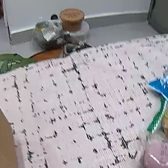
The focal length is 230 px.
Say which is more distant from the camera: the purple cake @ x=161, y=159 or the jar @ x=71, y=18.
jar
How far is point x=41, y=3 from me, looking through this camera in m? Round it.
1.3
Tell me which of point x=128, y=6 and point x=106, y=93 sits nearer to the lens.
point x=106, y=93
